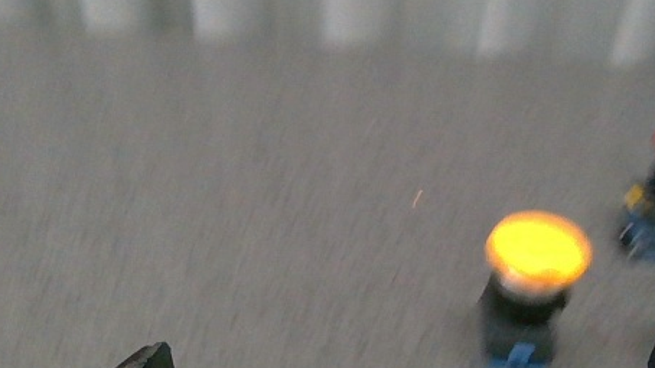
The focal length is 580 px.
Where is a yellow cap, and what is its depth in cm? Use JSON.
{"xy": [537, 247], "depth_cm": 22.2}
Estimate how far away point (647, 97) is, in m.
0.520
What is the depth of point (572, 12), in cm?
59.1
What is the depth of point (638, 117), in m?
0.486
